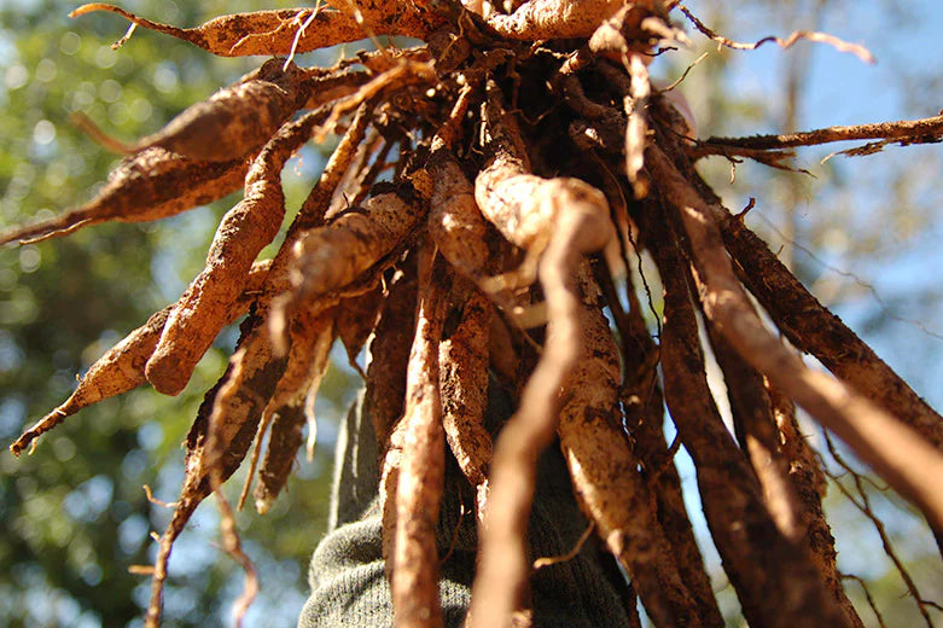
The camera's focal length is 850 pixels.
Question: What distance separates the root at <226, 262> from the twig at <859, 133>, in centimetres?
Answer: 34.9 cm

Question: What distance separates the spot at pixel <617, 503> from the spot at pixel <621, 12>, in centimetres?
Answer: 23.3 cm

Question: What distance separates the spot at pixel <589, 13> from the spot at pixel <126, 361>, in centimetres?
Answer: 30.1 cm

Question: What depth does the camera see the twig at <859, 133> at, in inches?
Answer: 18.7 in

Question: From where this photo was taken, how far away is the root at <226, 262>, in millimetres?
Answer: 427 mm

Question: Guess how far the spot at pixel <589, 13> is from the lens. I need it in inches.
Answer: 17.3 in

